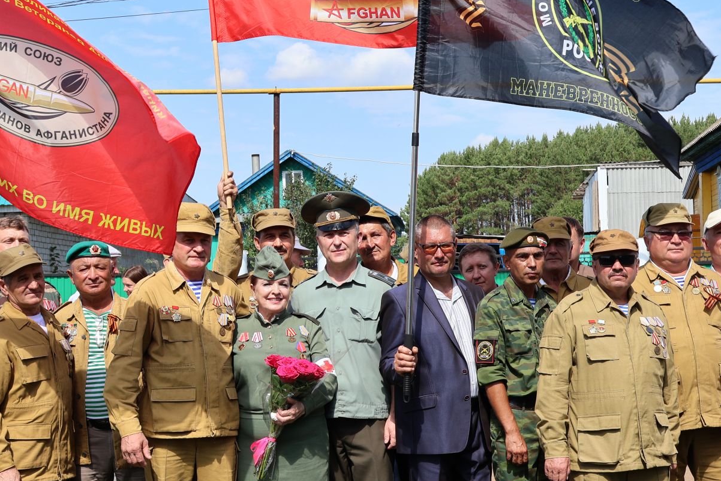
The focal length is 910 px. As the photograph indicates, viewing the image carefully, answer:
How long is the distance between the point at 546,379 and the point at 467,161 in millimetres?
71925

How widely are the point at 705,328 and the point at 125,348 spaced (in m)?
3.36

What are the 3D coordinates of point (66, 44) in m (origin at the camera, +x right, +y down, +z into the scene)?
(-1.60, -1.07, 5.03)

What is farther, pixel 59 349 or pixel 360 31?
pixel 360 31

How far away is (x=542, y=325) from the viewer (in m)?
5.36

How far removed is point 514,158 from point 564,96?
7085cm

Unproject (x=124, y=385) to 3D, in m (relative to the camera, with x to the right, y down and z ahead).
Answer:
(-1.26, 0.78, 4.91)

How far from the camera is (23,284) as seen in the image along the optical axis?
5080 mm

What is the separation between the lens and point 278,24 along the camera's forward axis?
5965mm

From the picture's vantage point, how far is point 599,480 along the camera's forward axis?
4.69 metres

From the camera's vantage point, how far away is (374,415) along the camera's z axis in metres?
5.26

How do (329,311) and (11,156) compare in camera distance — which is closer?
(11,156)

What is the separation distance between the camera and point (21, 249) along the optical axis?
509cm

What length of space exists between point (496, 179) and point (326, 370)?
7073 centimetres

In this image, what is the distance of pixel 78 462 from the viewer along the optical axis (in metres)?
5.27

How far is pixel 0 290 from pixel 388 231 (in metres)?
2.62

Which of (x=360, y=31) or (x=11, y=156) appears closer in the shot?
(x=11, y=156)

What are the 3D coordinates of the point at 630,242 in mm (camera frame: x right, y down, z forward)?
(1458, 10, 4857)

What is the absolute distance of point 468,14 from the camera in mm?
5121

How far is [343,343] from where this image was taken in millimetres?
5389

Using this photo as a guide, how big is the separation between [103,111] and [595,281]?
2.88m
